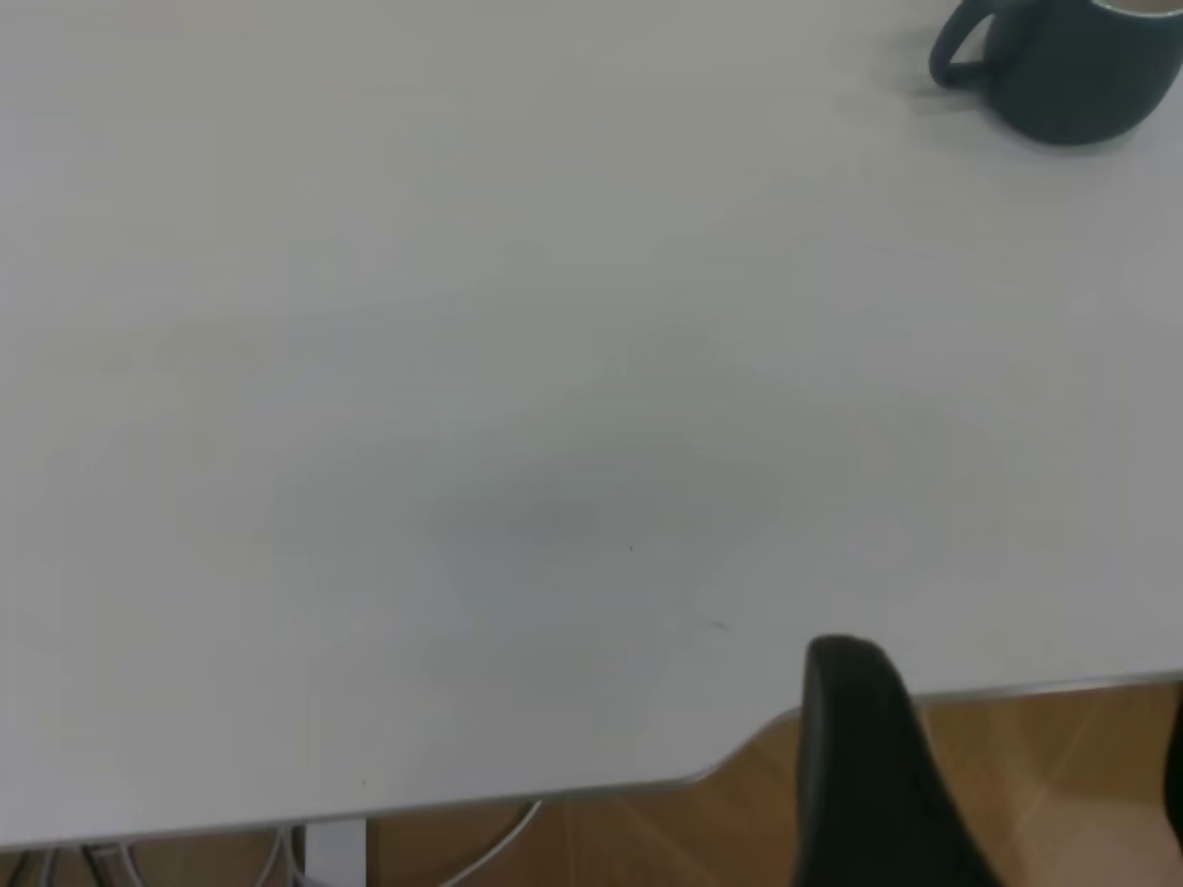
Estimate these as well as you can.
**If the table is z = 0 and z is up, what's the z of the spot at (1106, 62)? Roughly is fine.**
61 millimetres.

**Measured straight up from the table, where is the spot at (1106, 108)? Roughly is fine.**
33 millimetres.

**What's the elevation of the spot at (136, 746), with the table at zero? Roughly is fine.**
0 millimetres.

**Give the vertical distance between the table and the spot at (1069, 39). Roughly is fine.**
65 millimetres.

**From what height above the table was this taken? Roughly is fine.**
455 millimetres.

